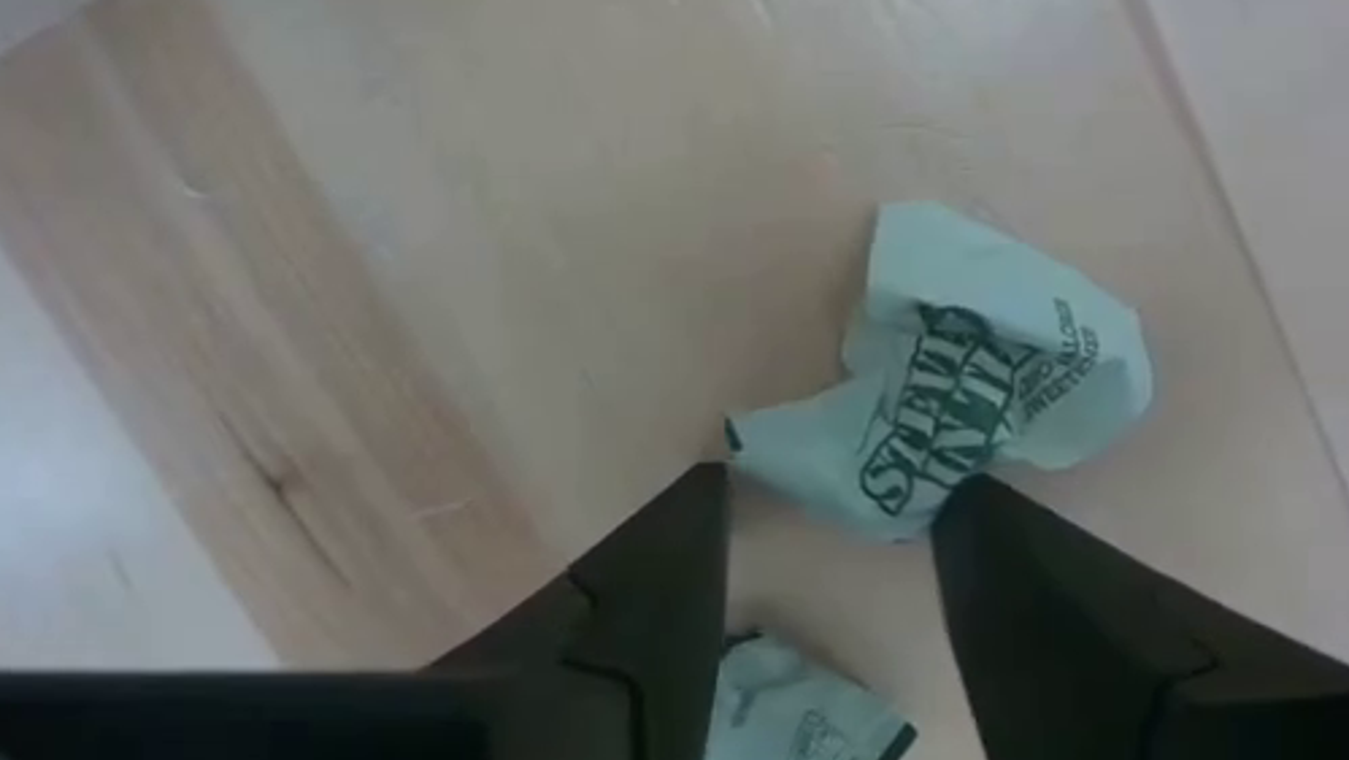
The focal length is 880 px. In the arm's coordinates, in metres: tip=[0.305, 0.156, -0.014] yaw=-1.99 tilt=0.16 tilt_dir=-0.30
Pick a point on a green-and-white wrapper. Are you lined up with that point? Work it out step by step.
Green-and-white wrapper: at (990, 404)
Going straight down, the gripper lands at: (833, 492)
Gap right in the picture ≈ 0.017 m
Gap up in the picture ≈ 0.013 m
Picture right, in the arm's axes = (cos(yaw), sin(yaw)) = (cos(-1.99), sin(-1.99)) = (-0.407, -0.913)
Picture up, in the arm's axes = (-sin(yaw), cos(yaw)) = (0.913, -0.407)
Move = gap right · picture right + gap up · picture up = 0.017 · (-0.407, -0.913) + 0.013 · (0.913, -0.407) = (0.005, -0.021) m
New position = tip + move = (0.305, 0.156) + (0.005, -0.021) = (0.310, 0.135) m
Distance to move = √(0.005² + (-0.021)²) = 0.022 m
Lined up (within 0.02 m)? 0.022 ≥ 0.02, so no
